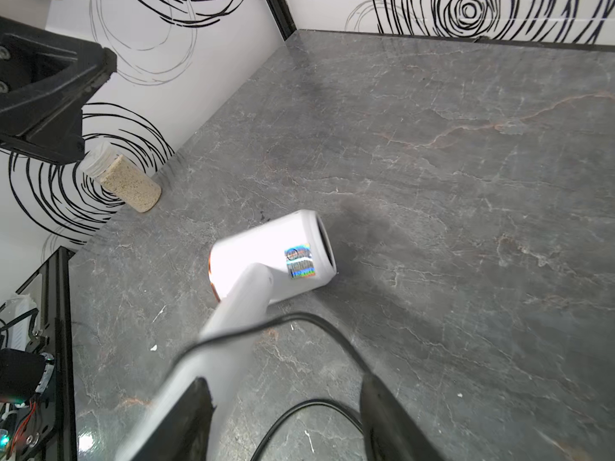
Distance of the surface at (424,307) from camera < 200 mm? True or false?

false

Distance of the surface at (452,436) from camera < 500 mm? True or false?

true

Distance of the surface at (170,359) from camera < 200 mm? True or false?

false

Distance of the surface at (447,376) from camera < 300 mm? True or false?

true

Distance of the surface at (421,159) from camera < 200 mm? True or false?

false

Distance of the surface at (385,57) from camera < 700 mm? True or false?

true

